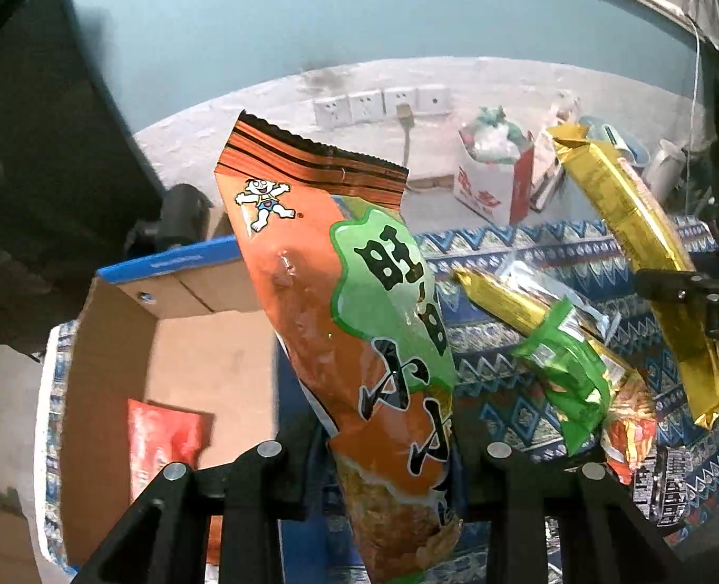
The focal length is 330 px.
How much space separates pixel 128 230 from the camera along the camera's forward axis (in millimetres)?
666

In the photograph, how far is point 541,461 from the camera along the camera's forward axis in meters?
0.221

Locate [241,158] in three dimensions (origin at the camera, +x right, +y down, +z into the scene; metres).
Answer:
(-0.037, -0.041, 0.089)

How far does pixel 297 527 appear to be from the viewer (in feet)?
0.510

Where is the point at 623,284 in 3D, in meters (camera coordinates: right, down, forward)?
(0.315, -0.013, 0.294)

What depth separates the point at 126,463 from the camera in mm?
237

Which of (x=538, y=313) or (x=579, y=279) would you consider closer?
(x=538, y=313)

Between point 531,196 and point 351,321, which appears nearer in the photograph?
point 351,321

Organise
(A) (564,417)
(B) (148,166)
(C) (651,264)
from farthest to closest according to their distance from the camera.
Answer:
(B) (148,166)
(A) (564,417)
(C) (651,264)

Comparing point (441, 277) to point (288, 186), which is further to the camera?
point (441, 277)

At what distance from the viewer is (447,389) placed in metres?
0.086

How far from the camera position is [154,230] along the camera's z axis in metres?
0.707

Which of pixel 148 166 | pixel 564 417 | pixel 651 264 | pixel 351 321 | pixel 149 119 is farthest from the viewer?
pixel 148 166

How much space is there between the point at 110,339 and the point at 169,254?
0.128 m

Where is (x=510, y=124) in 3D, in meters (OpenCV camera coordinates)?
(0.366, -0.421, 0.662)

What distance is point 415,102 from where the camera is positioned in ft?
2.301

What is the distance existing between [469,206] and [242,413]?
30.91 inches

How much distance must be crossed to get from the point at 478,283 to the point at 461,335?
2.03 inches

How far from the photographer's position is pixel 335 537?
8.16 inches

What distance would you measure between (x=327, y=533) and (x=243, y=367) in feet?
0.575

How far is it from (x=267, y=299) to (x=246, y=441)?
0.242 m

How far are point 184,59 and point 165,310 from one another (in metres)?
0.619

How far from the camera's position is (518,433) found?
0.237m
